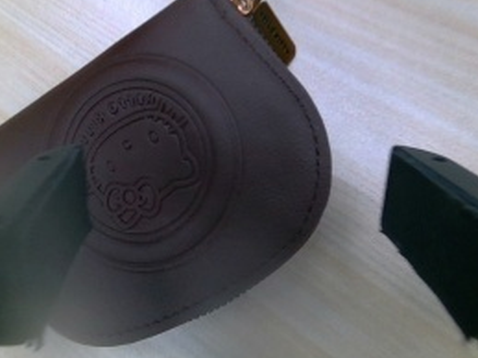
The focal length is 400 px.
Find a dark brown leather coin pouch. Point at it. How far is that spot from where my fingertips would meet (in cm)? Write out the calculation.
Where the fingertips would meet: pixel (230, 165), depth ≈ 11.2 cm
Dark brown leather coin pouch: pixel (187, 109), depth ≈ 11.8 cm
Ahead = object depth - fingertip depth = 11.8 - 11.2 = 0.6 cm
Right of the fingertips ≈ -1.2 cm
Down from the fingertips ≈ -1.6 cm
Straight-line distance = √(ahead² + right² + down²) = √(0.6² + (-1.2)² + (-1.6)²) = 2.1 cm
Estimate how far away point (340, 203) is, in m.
0.14
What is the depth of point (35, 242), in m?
0.07
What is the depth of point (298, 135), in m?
0.11
